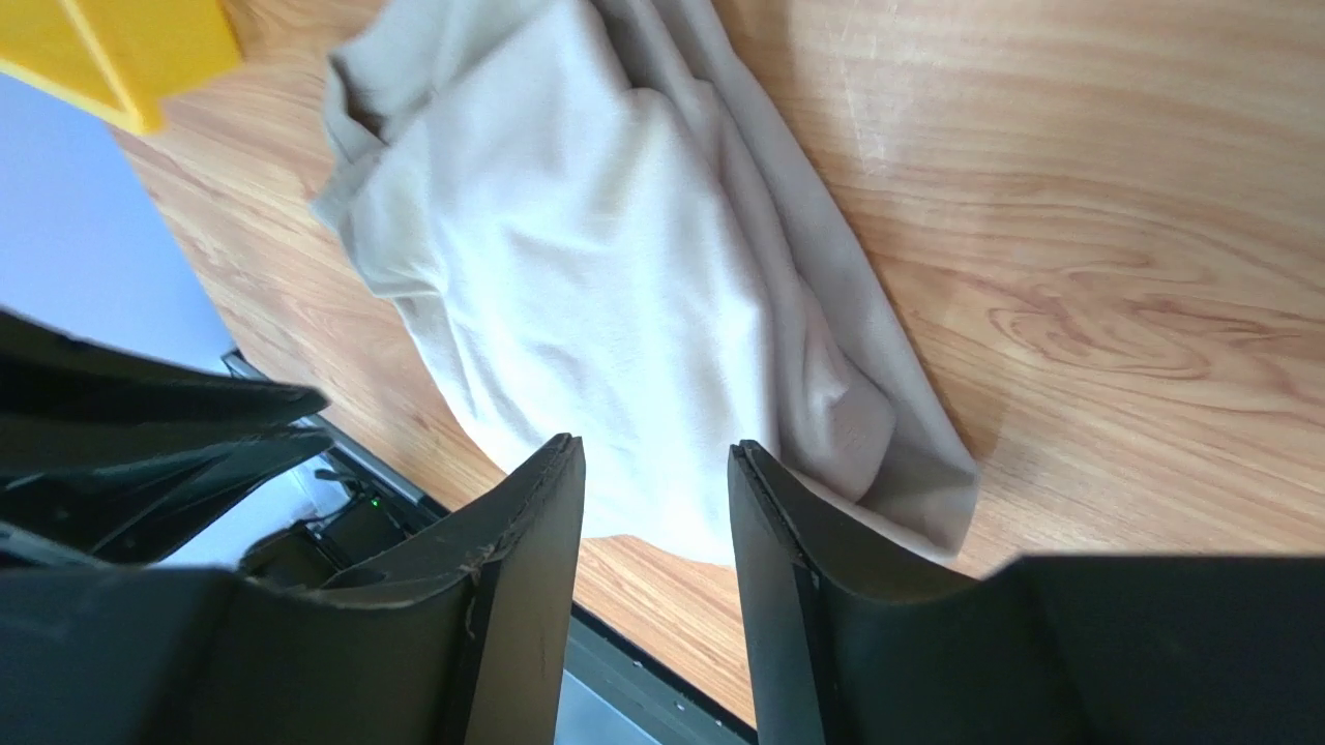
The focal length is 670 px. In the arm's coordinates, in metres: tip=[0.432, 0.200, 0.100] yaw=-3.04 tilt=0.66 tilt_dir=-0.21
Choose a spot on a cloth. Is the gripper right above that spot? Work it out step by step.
Cloth: at (577, 205)
Spot straight below the gripper: (761, 339)
Gap right in the picture ≈ -0.058 m
Gap up in the picture ≈ 0.026 m
Picture right, in the arm's axes = (cos(yaw), sin(yaw)) = (cos(-3.04), sin(-3.04)) = (-0.995, -0.101)
Picture up, in the arm's axes = (-sin(yaw), cos(yaw)) = (0.101, -0.995)
Move = gap right * picture right + gap up * picture up = -0.058 * (-0.995, -0.101) + 0.026 * (0.101, -0.995) = (0.060, -0.020) m
Target = tip + move = (0.432, 0.200) + (0.060, -0.020) = (0.492, 0.180) m
Length of the move = sqrt(0.060^2 + (-0.020)^2) = 0.063 m
Lined up (within 0.02 m)? 0.063 >= 0.02, so no
